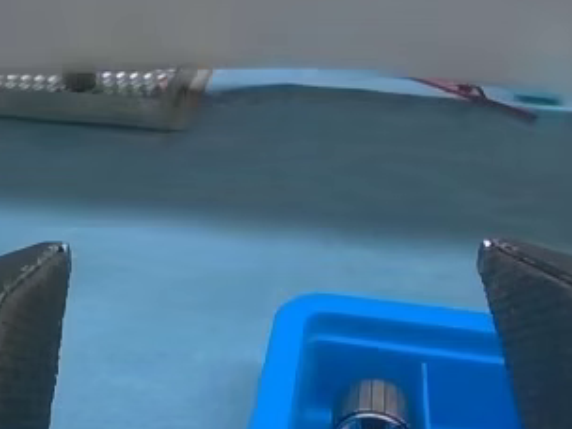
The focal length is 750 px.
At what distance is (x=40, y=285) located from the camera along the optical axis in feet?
0.287

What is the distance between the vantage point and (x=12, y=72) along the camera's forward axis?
2.214ft

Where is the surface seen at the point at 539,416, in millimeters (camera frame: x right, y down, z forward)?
(30, 24, 92)

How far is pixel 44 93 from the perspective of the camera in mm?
650

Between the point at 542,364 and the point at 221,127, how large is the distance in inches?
22.68

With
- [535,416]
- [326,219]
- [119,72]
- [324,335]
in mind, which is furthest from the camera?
[119,72]

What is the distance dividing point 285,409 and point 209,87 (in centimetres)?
51.3

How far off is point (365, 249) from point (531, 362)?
0.384 meters

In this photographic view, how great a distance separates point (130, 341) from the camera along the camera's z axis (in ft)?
1.237

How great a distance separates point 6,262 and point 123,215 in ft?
1.367

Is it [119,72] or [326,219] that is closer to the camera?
[326,219]

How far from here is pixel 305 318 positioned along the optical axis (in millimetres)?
310

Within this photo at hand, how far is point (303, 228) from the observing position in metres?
0.497

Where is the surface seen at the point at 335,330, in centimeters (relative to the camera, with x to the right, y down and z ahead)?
(2.1, 4.9, 31.7)

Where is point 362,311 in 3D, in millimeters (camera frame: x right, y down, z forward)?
(31, 41, 317)

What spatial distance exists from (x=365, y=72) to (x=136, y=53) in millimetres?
218

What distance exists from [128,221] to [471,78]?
0.376m

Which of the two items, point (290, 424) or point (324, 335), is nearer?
point (290, 424)

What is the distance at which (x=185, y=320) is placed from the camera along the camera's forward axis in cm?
39.6

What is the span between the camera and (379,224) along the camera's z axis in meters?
0.508

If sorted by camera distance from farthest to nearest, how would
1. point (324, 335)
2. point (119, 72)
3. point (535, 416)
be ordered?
1. point (119, 72)
2. point (324, 335)
3. point (535, 416)

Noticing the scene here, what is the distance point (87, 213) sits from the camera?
49.9cm

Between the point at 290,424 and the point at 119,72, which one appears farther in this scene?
the point at 119,72
